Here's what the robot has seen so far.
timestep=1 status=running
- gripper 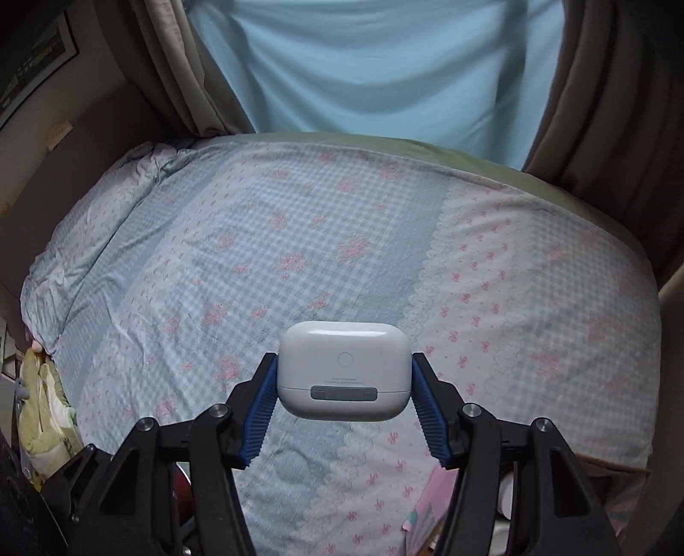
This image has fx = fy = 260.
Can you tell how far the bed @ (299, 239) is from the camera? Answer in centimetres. 45.8
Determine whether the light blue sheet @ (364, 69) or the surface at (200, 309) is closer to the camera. surface at (200, 309)
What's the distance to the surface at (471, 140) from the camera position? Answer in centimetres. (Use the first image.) 66.1
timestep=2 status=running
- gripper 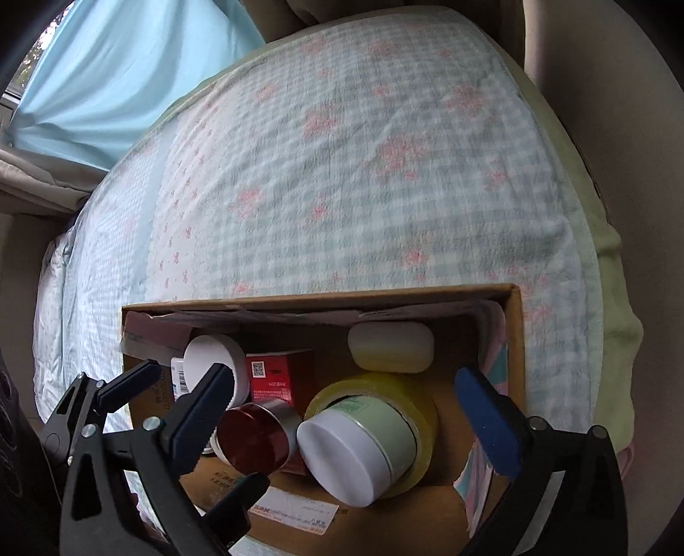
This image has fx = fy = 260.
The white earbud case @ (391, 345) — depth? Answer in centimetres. 16.7
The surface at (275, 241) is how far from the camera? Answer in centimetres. 24.9
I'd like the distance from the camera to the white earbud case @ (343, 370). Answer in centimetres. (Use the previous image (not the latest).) 10.0
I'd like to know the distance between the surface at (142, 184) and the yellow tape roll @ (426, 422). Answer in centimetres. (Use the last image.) 62.6
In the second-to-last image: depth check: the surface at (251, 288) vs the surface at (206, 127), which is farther surface at (206, 127)
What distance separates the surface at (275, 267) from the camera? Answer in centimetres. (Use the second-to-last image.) 43.6
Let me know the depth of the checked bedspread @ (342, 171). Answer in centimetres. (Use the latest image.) 23.2
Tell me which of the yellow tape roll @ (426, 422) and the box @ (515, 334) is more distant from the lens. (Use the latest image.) yellow tape roll
